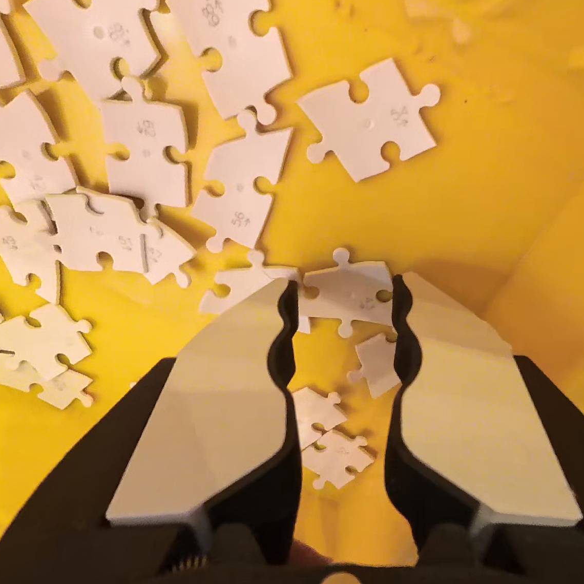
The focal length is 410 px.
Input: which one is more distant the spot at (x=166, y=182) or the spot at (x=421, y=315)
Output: the spot at (x=166, y=182)
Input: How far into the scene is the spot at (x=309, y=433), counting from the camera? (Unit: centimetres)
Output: 17.8 cm
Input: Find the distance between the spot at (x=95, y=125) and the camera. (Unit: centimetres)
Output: 13.6 cm
